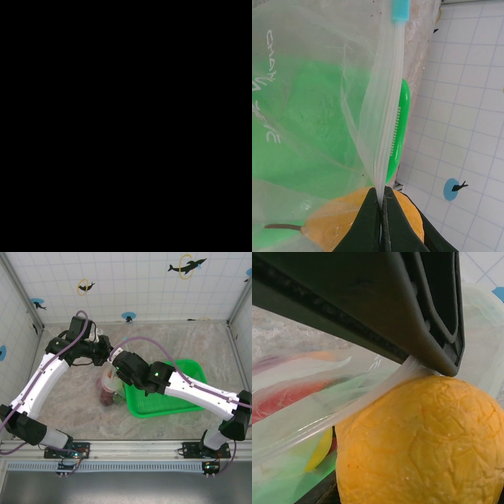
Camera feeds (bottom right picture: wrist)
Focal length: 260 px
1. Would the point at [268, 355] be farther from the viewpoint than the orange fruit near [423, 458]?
Yes
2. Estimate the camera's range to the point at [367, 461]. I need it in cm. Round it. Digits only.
8
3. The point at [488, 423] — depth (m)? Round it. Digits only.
0.08
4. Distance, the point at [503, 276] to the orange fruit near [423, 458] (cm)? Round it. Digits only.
58
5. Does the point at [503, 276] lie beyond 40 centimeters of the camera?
Yes
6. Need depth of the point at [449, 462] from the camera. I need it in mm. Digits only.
72
